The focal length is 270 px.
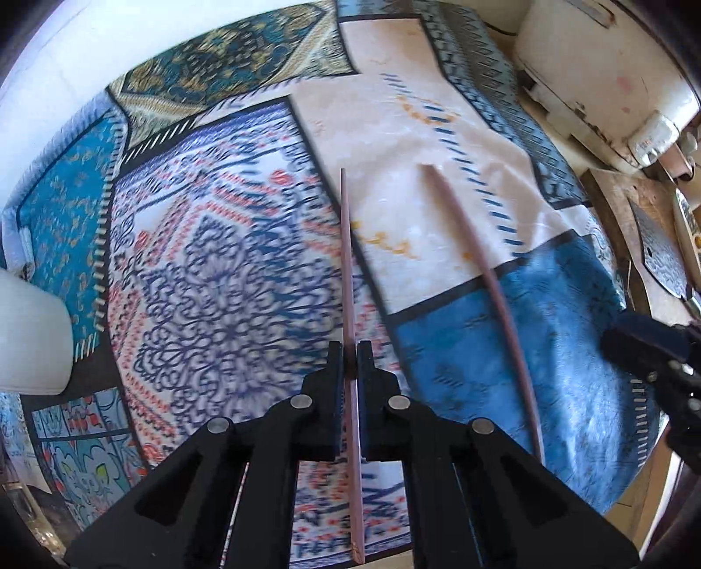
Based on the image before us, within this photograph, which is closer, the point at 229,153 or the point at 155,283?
the point at 155,283

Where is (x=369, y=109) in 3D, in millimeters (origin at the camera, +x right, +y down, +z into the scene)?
(14, -136, 181)

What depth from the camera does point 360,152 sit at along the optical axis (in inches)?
6.57

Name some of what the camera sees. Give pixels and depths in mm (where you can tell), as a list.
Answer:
- thin pinkish-brown chopstick (348, 262): 139 mm
- white container (30, 331)

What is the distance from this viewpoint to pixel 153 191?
0.501 ft

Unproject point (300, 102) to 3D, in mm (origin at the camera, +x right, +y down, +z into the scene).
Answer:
(-41, -146, 181)

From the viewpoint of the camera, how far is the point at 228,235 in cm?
14.5

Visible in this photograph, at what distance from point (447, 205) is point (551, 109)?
222 millimetres

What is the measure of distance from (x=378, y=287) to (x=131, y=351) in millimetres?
157

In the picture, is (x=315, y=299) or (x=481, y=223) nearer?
(x=315, y=299)

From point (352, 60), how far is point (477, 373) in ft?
0.962

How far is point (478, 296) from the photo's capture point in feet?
0.465

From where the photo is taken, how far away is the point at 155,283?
13.5 cm

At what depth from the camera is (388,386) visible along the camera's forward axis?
0.088 meters

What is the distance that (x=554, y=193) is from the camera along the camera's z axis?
167 millimetres

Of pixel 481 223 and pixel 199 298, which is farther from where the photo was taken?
pixel 481 223

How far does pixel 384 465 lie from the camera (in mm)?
114

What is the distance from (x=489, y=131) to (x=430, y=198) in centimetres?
9.9
